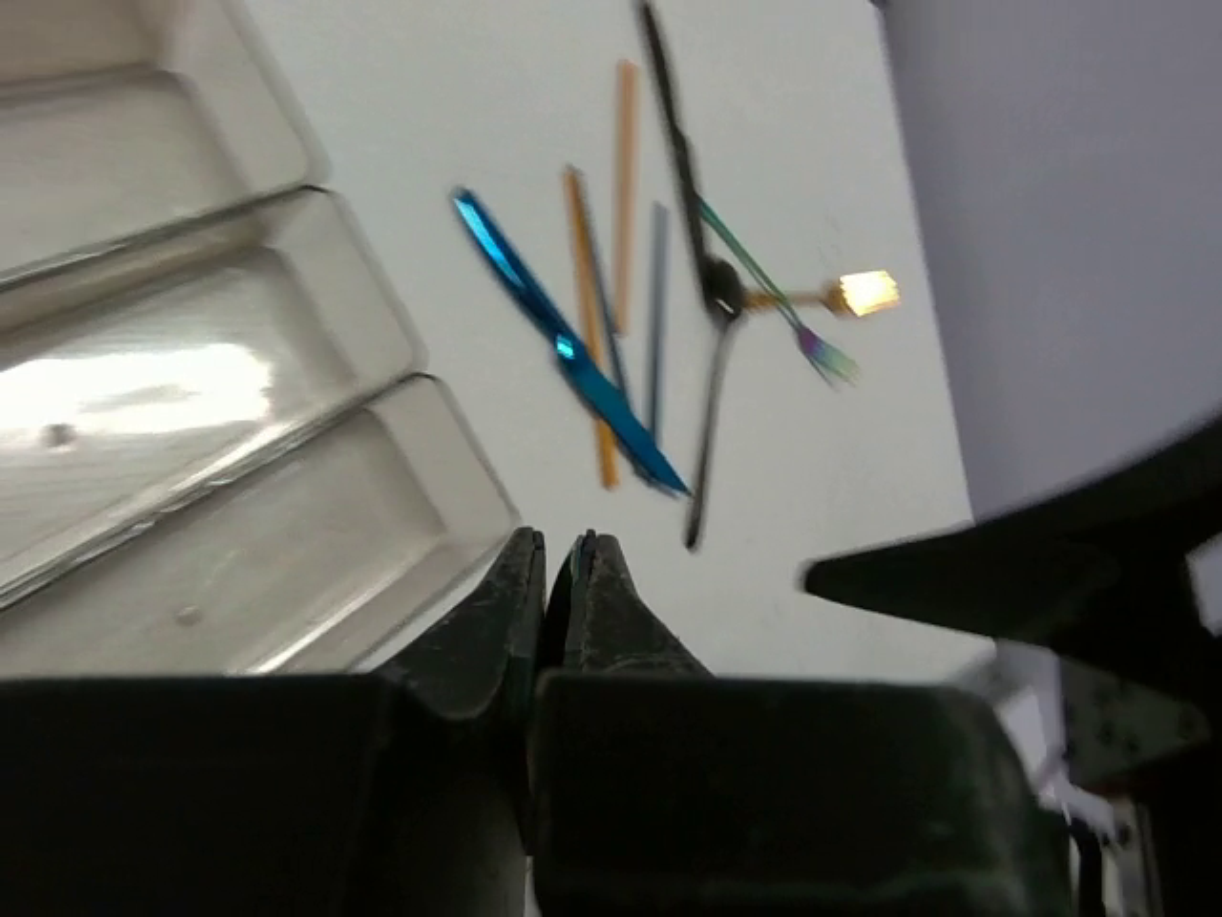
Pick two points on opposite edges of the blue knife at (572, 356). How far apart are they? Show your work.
Real span ≈ 20.5 cm
Endpoints: (453, 193), (668, 488)
Apparent span = sqrt((668 - 453)^2 + (488 - 193)^2) = 365 px
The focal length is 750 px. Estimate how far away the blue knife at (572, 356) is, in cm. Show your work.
Depth = focal length * real span / apparent span = 750 * 20.5 / 365 = 42.1 cm
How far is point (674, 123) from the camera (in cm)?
51.5
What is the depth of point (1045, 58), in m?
0.703
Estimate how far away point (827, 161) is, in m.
0.649
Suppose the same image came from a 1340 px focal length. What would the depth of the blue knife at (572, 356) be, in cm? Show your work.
Depth = focal length * real span / apparent span = 1340 * 20.5 / 365 = 75.3 cm
